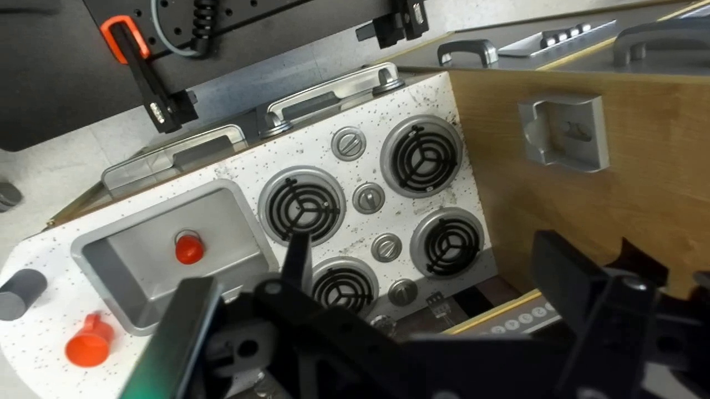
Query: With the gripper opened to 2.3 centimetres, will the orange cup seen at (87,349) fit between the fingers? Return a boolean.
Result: False
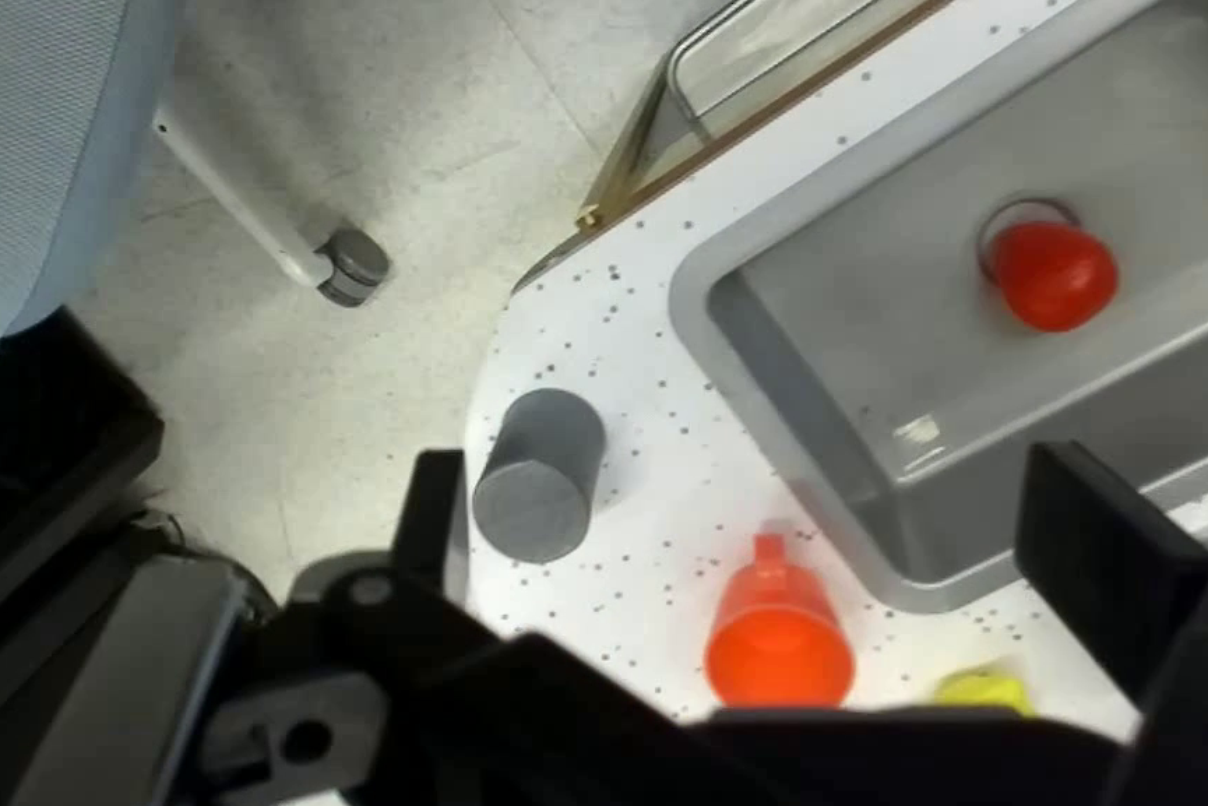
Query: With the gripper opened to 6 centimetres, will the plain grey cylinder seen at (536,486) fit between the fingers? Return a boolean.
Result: True
